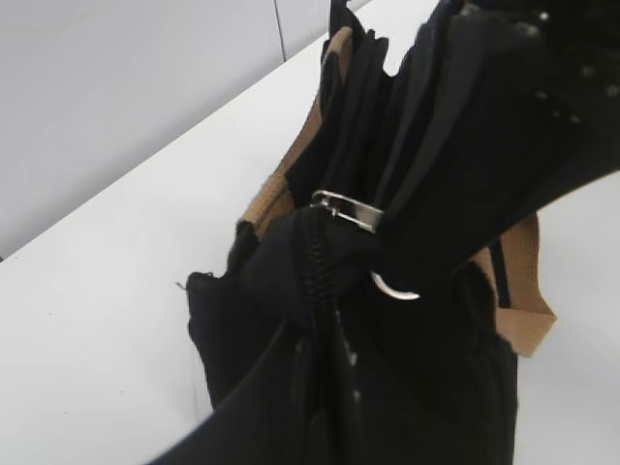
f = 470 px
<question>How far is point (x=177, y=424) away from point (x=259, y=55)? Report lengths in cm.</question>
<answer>40 centimetres</answer>
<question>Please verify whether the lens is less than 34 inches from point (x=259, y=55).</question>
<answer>yep</answer>
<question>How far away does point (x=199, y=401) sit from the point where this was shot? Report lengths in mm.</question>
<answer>285 millimetres</answer>
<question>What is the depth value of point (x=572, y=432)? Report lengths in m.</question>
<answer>0.26 metres</answer>
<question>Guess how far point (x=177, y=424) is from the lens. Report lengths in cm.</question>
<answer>28 centimetres</answer>
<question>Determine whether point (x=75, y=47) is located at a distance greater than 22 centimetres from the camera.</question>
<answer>yep</answer>
